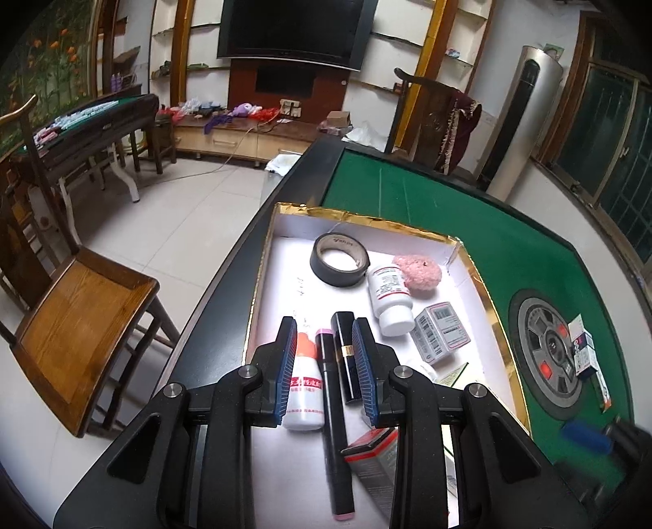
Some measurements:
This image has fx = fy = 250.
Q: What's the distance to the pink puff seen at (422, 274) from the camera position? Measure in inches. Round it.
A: Approximately 9in.
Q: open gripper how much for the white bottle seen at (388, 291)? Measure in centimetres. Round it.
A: Approximately 3cm.
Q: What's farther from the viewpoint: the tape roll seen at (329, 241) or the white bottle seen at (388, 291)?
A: The tape roll.
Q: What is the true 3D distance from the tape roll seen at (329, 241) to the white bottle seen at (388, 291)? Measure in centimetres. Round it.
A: Approximately 8cm.
